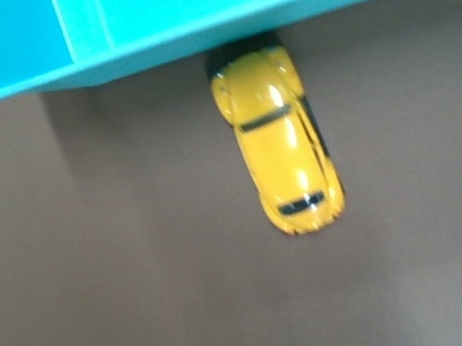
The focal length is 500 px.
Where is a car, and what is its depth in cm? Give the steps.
Location: (279, 140)
Endpoints: (241, 150), (314, 120)
Span in pixels = sqrt((314 - 241)^2 + (150 - 120)^2) = 79 px
Real span: about 4.3 cm
Depth = focal length * real span / span in pixels = 500 * 4.3 / 79 = 27.2 cm
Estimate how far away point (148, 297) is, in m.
0.329
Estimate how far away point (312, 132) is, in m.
0.272
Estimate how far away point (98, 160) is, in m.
0.311
